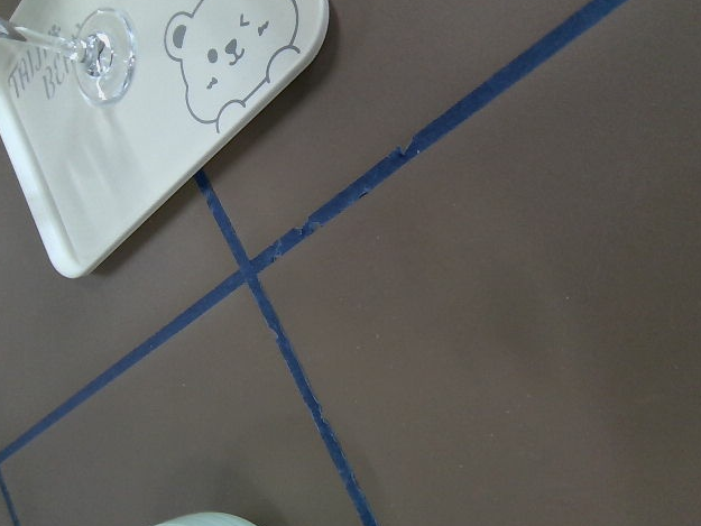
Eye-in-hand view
Question: What is the distance between the surface at (375, 166) and the surface at (217, 471), measured point to point? Report lengths in millimeters. A rough figure will do.
Answer: 242 mm

Question: What is the distance between the surface at (71, 147) and the surface at (464, 83), measured point to point? Report lengths in millimeters. A rough figure will do.
Answer: 327 mm

Question: What is the distance between the surface at (27, 24) and the surface at (338, 117), measured point to point? Report lengths in millimeters. A rough figure will do.
Answer: 321 mm

Question: Distance of the surface at (217, 471) from the lens? Report lengths in millimeters. A rough figure will do.
Answer: 368 mm

Question: I'm trying to figure out how much farther back the surface at (27, 24) is than the surface at (529, 330). Any idea? Report lengths in millimeters. A rough figure will do.
Answer: 179 mm

Question: What's the camera's distance to the surface at (71, 147)? Report lengths in millimeters. A rough figure will do.
Answer: 421 mm

Question: Given 160 mm, is the surface at (375, 166) nearer the camera than that?
Answer: Nope

Question: Checking: how far is the surface at (338, 117) from my camera right now? Report lengths in millimeters. A rough figure will do.
Answer: 299 mm

